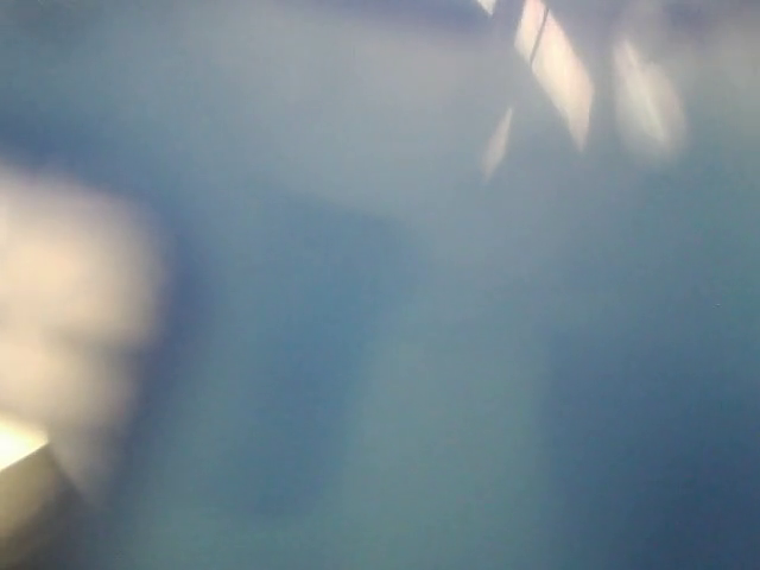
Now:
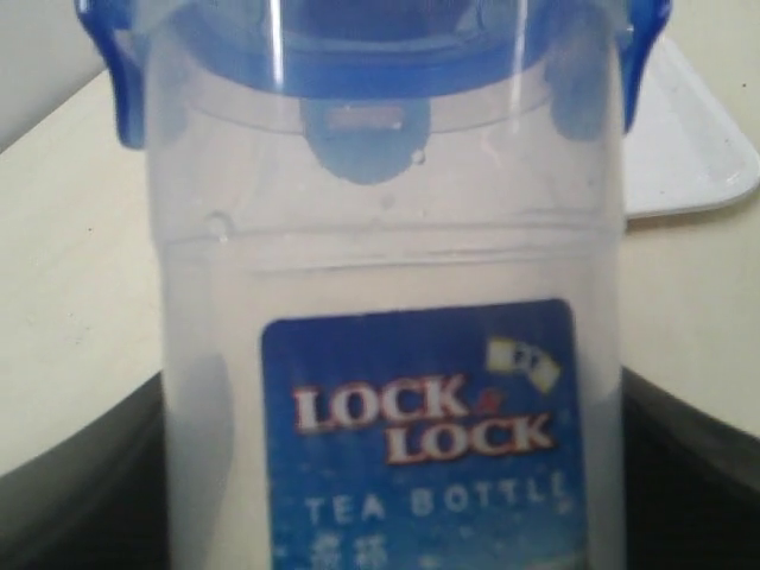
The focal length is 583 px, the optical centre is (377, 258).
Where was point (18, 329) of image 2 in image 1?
out of view
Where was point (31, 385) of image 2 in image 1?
out of view
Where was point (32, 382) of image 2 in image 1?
out of view
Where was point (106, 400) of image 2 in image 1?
out of view
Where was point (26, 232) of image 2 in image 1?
out of view
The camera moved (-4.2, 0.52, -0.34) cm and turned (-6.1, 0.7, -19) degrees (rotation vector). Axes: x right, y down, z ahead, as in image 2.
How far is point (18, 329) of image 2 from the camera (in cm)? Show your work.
In image 1: out of view, so can't triangulate
Depth ≈ 28.1 cm
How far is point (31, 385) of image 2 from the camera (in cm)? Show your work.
In image 1: out of view, so can't triangulate
Depth ≈ 25.0 cm
